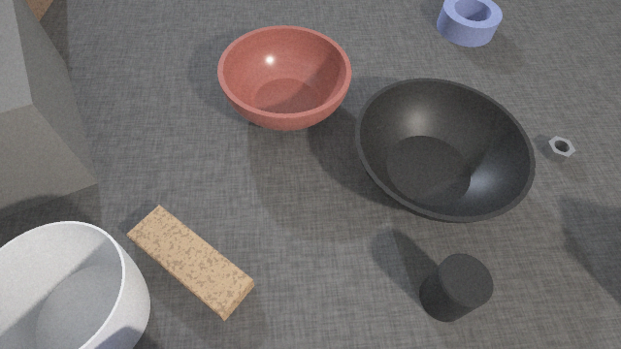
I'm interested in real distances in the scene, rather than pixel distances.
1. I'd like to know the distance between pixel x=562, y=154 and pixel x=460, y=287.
146 mm
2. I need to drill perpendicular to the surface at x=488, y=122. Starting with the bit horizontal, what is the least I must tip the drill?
28 degrees
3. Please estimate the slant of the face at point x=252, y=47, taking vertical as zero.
16 degrees
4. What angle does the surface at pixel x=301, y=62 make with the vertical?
41 degrees
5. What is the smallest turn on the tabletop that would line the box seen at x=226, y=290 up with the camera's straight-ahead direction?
57 degrees
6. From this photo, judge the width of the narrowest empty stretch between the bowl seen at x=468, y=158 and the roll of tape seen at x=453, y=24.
91 mm
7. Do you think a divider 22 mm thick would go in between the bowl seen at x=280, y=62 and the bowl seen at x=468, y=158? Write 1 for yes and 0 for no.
0
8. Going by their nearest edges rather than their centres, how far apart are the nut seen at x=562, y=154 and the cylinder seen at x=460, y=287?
122 mm
